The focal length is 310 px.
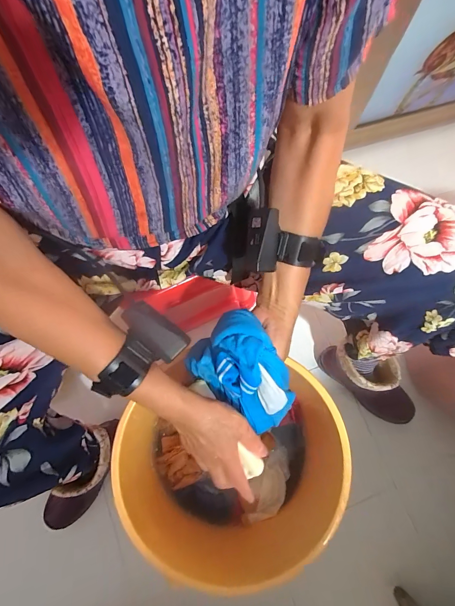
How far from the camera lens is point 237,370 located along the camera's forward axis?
358 mm

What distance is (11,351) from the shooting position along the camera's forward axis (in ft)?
1.111

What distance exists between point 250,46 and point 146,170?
4.71 inches

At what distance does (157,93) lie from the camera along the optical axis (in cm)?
20.1

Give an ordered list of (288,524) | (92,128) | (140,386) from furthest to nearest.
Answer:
(288,524) > (140,386) > (92,128)

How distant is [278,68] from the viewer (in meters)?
0.206

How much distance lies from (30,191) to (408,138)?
1240 mm

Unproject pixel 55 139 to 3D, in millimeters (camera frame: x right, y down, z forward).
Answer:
(-115, -110, 216)

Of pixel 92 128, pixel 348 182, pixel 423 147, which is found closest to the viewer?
pixel 92 128

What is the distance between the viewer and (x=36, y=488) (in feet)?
1.359

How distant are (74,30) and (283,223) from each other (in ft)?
0.823

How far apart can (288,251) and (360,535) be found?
694 mm

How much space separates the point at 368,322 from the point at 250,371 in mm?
249

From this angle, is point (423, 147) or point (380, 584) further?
point (423, 147)

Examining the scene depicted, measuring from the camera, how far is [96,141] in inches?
9.39

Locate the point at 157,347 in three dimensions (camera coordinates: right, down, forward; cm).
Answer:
(-7.1, 4.6, 31.9)

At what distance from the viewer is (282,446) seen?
1.702 ft

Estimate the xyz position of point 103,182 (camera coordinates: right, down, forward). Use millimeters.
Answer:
(-105, -102, 272)

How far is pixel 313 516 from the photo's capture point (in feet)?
1.355

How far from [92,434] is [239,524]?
0.965 feet

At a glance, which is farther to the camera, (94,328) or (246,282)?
(246,282)

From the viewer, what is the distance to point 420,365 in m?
0.673
